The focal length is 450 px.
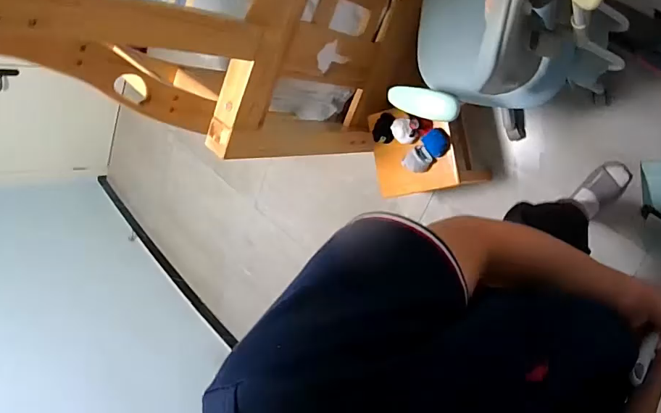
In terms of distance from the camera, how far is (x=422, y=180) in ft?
4.255

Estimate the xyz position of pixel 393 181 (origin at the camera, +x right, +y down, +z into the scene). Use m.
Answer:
(0.194, -0.074, 1.365)

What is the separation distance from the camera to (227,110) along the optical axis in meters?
0.971

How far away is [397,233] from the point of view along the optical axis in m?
0.352

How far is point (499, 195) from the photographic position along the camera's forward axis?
1.448m

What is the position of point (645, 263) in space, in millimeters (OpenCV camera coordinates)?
(1039, 217, 1194)

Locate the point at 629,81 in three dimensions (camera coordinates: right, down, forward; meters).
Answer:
(0.918, -0.345, 1.094)

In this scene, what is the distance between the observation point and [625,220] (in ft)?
3.980

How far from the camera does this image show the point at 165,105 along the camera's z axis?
976 millimetres

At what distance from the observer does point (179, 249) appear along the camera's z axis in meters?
2.484

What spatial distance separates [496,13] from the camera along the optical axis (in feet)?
1.931

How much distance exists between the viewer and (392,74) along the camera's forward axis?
129.8 cm
